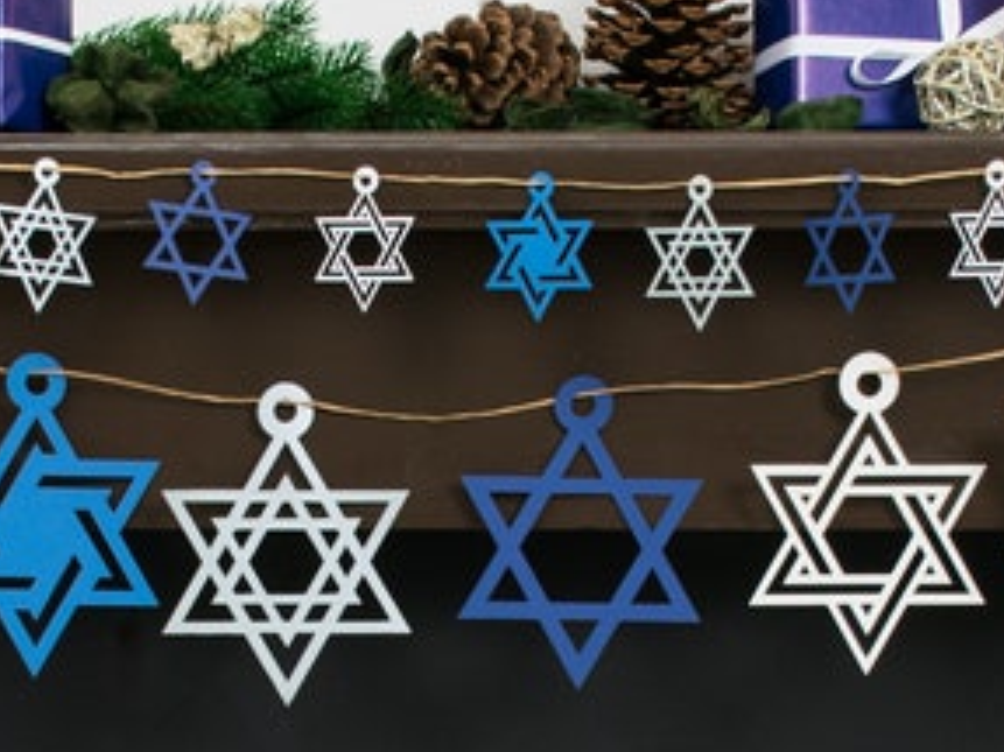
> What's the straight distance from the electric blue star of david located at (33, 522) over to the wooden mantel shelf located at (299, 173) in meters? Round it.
0.2
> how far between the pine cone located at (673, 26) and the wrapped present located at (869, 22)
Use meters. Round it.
0.1
